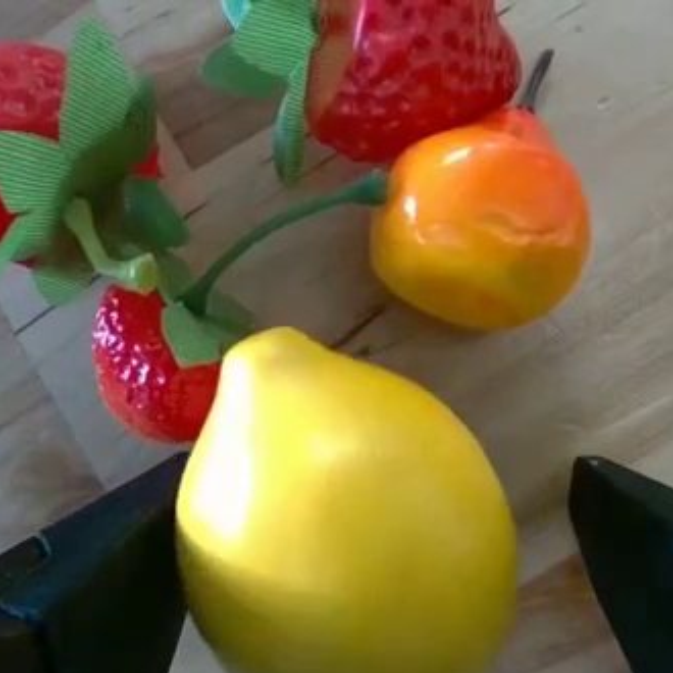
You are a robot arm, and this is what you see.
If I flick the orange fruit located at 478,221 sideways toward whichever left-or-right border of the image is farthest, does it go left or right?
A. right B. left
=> B
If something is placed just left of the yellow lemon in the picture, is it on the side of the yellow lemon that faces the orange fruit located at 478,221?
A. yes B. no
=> B
